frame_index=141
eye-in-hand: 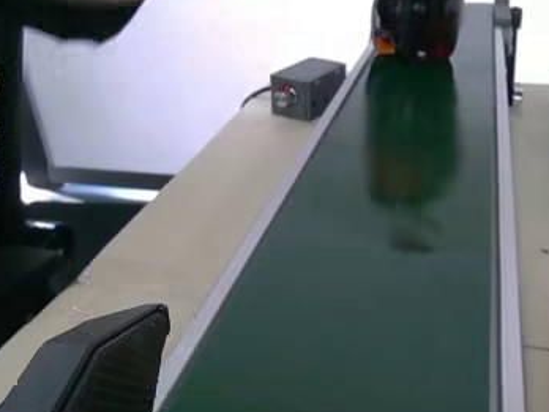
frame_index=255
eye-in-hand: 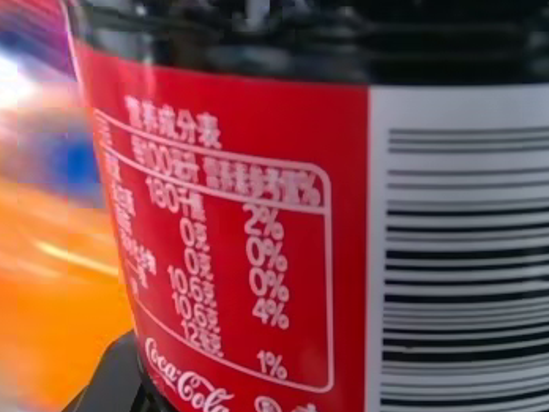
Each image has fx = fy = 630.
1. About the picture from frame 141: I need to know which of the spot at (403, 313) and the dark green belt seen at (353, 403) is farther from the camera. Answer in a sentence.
Between the dark green belt seen at (353, 403) and the spot at (403, 313), the one that lies farther from the camera is the spot at (403, 313).
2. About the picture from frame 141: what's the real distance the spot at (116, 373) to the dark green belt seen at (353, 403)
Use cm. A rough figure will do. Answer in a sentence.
The distance separating the spot at (116, 373) and the dark green belt seen at (353, 403) is roughly 9 centimetres.
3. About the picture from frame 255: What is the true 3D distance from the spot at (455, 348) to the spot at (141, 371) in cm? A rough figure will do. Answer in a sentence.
The spot at (141, 371) lies at a distance from the spot at (455, 348) of about 4 centimetres.
